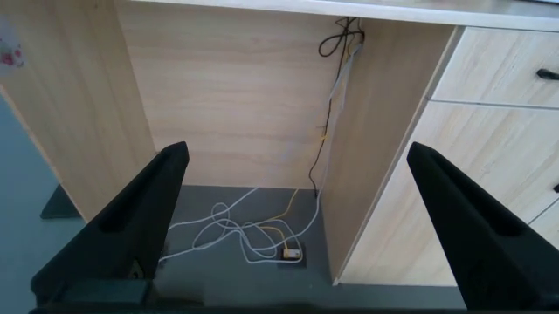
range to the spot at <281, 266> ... 114.7 cm
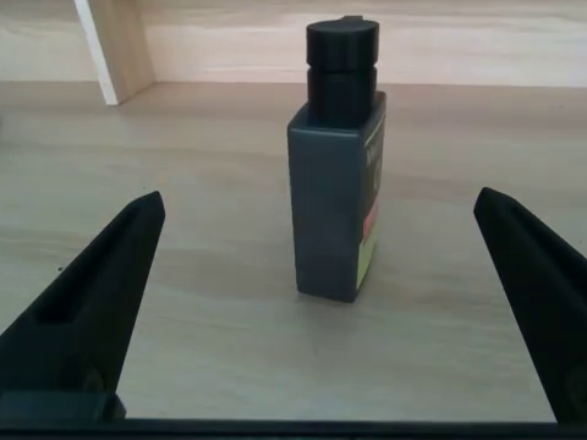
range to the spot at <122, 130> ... 44.7 cm
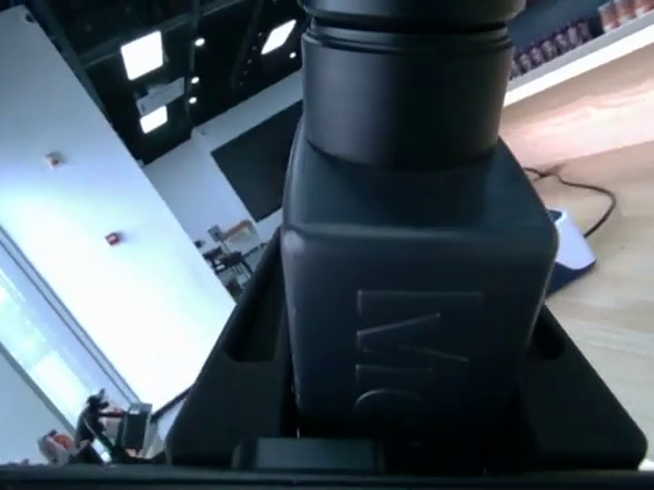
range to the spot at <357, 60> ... 6.2 cm
